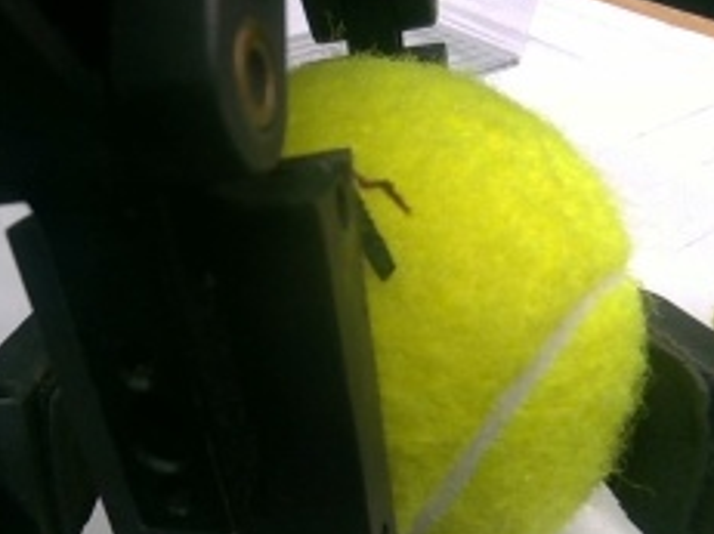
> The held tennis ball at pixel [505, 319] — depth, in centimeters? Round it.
5
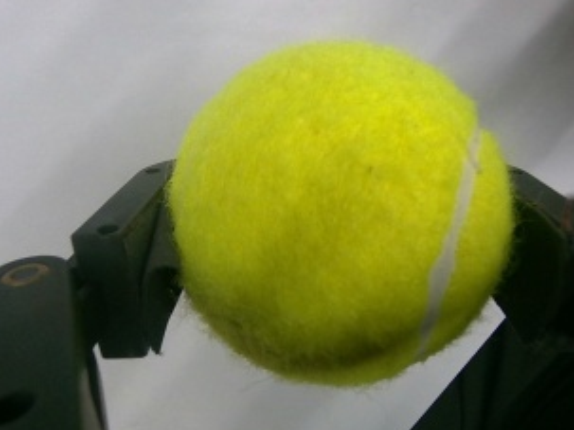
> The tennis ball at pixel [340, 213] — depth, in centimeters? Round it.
6
